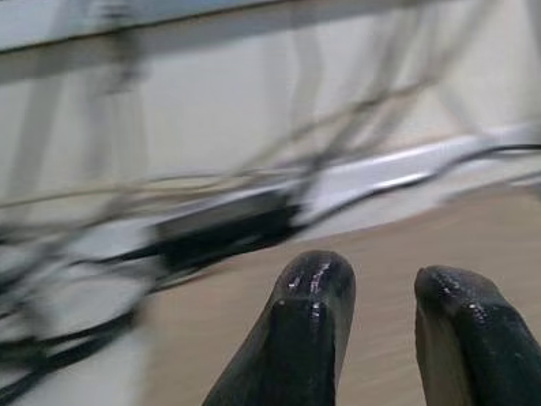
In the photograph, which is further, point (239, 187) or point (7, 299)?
point (239, 187)

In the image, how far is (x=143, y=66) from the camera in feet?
1.61

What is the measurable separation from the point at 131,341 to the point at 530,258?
274mm

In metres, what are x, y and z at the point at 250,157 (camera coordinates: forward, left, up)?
(0.533, 0.019, 0.042)

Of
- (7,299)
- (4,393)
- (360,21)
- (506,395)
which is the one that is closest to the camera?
(506,395)

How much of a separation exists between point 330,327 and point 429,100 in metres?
0.51

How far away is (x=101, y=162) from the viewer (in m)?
0.52

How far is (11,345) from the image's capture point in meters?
0.39

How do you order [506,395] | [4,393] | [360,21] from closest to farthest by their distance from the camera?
[506,395]
[4,393]
[360,21]

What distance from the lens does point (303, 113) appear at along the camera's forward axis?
0.53 meters

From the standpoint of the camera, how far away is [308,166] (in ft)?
1.75

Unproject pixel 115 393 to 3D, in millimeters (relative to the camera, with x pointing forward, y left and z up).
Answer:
(328, 91, -112)

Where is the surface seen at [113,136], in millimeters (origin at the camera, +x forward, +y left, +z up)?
(509, 137, 57)

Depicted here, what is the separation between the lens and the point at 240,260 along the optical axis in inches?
17.33

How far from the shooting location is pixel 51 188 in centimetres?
51.1

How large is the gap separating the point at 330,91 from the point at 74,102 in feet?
0.74

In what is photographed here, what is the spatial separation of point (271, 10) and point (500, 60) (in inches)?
9.43

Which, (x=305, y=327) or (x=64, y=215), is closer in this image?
(x=305, y=327)

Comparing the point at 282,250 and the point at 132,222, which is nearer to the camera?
the point at 282,250

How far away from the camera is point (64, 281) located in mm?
476

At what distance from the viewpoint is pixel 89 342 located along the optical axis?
38.1 cm

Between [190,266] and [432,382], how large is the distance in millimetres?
376

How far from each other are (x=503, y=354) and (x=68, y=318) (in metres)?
0.40
